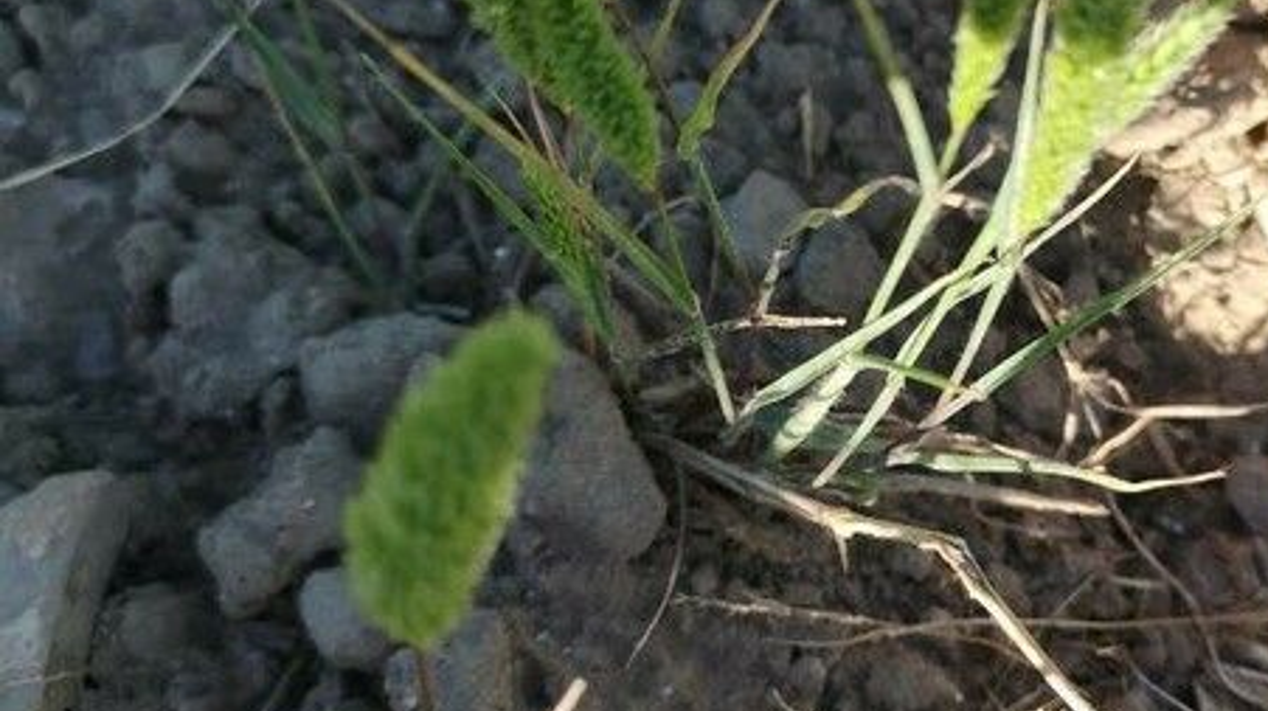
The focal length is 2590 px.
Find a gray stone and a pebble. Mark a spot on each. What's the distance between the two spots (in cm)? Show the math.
Gray stone: at (589, 473), depth: about 27.5 cm
Pebble: at (279, 524), depth: about 26.5 cm
Difference across the image: about 3.1 cm
Depth difference = 27.5 - 26.5 = 1.0 cm
Straight-line distance = sqrt(difference across the image^2 + depth difference^2) = sqrt(3.1^2 + 1.0^2) = 3.3 cm
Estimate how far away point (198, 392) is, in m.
0.282
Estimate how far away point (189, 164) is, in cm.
29.7
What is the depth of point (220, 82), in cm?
30.3
